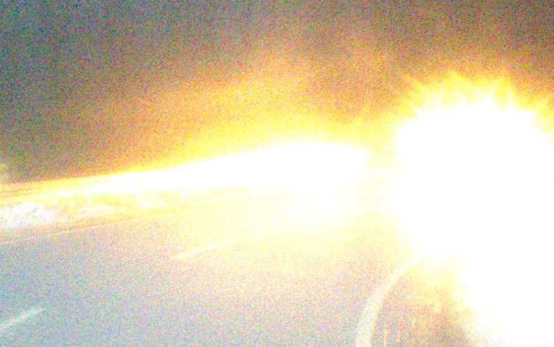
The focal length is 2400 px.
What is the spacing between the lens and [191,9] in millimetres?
61437

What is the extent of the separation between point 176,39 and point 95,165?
24.2ft

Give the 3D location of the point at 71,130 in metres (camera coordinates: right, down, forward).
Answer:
(-4.35, -0.91, 50.62)

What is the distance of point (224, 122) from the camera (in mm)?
60483

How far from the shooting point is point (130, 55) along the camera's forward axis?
56.7 metres

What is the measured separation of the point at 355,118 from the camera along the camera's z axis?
71865 mm

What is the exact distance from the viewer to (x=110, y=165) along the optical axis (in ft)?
165

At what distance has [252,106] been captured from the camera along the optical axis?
61.1 metres

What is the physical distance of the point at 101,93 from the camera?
5351cm

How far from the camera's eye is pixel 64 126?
166 feet

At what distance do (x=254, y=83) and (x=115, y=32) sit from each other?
4297mm

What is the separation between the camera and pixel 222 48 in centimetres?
6069

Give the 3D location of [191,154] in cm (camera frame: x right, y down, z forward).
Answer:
(-207, -45, 5807)

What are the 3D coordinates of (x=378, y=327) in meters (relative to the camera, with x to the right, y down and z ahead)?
(0.82, 1.22, 19.35)

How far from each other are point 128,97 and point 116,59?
988 millimetres
